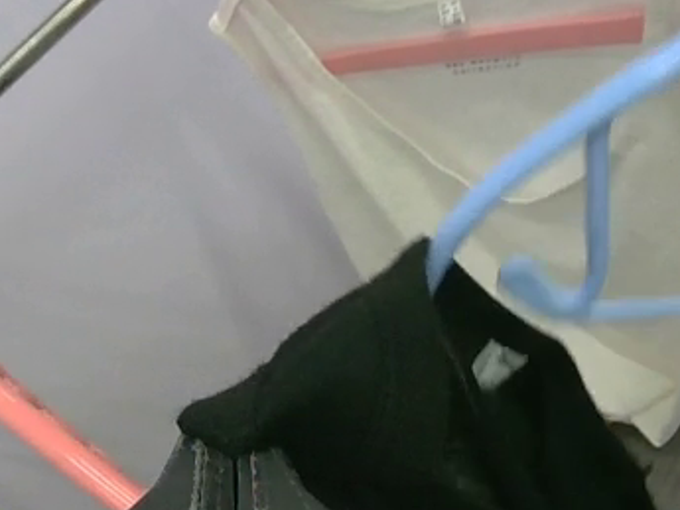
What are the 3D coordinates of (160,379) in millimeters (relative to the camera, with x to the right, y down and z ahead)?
(-183, 126, 771)

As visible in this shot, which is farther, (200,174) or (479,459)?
(200,174)

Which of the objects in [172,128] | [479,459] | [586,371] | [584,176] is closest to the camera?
[479,459]

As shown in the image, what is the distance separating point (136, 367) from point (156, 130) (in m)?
0.23

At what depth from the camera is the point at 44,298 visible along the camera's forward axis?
66.9 cm

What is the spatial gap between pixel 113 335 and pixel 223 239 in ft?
0.51

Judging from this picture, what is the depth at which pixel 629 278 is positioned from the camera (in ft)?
1.82

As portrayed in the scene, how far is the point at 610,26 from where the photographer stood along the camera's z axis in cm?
42.2

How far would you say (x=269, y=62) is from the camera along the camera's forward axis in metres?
0.57

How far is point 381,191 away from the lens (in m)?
0.60

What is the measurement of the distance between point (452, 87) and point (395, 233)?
0.458ft

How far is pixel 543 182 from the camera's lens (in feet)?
1.72

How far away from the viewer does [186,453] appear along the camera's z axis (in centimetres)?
11.6

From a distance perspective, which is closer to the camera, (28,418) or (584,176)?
(28,418)

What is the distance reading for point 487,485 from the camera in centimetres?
17.7

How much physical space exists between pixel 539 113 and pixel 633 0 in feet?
0.33

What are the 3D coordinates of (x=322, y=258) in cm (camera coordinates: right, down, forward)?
(-2.2, 0.6, 90.5)

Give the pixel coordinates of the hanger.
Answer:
[643, 83]
